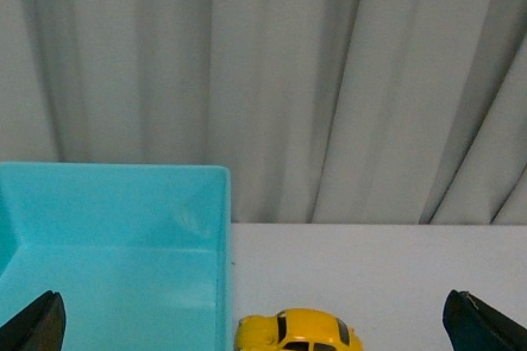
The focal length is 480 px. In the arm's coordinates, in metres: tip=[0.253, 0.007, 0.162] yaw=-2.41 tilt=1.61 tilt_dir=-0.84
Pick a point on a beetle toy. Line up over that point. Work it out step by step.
Beetle toy: pixel (300, 342)
Where the gripper would land: below the image
Gap right in the image ≈ 0.072 m
Gap up in the image ≈ 0.201 m
Image right, in the arm's axes = (cos(yaw), sin(yaw)) = (cos(-2.41), sin(-2.41)) = (-0.744, -0.668)
Image up, in the arm's axes = (-sin(yaw), cos(yaw)) = (0.668, -0.744)
Move = gap right · image right + gap up · image up = 0.072 · (-0.744, -0.668) + 0.201 · (0.668, -0.744) = (0.081, -0.198) m
Goal = tip + move = (0.253, 0.007) + (0.081, -0.198) = (0.334, -0.191) m
Distance to move = √(0.081² + (-0.198)²) = 0.214 m
Lined up to begin with (within 0.02 m)? 0.214 ≥ 0.02, so no
